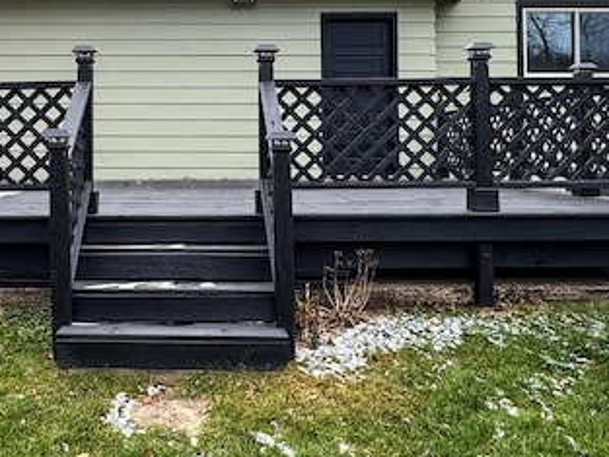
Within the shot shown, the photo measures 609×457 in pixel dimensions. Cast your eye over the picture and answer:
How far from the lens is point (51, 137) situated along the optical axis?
353 cm

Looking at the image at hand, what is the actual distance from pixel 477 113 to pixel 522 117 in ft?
1.11

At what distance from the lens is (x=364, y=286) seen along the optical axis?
4.52 metres

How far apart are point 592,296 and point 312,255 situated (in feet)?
6.66

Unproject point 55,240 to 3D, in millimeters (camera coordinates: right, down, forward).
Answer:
(-1422, 69, 3541)

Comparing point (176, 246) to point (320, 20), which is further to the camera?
point (320, 20)

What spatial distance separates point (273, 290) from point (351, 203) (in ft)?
5.18

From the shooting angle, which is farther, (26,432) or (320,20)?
(320,20)

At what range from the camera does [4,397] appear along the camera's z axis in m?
3.16

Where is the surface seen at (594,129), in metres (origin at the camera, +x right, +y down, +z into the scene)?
(1.96, -0.70, 4.84)

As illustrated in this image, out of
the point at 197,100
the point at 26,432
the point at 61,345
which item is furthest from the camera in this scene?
the point at 197,100

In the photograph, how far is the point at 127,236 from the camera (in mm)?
4440

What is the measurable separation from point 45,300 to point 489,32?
21.5 ft

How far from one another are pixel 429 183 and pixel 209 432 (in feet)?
7.70

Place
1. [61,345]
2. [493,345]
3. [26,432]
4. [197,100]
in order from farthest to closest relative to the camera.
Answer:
1. [197,100]
2. [493,345]
3. [61,345]
4. [26,432]

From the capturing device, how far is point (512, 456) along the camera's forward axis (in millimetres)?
3009

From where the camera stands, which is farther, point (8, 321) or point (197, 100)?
point (197, 100)

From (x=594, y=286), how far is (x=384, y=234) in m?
1.68

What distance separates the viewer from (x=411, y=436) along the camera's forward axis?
10.2ft

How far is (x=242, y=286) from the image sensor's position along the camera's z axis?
4.04 metres

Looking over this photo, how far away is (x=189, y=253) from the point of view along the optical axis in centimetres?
422

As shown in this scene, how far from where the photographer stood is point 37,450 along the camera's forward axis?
107 inches

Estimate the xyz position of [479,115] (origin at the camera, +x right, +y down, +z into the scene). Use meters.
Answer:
(1.16, -0.78, 4.63)
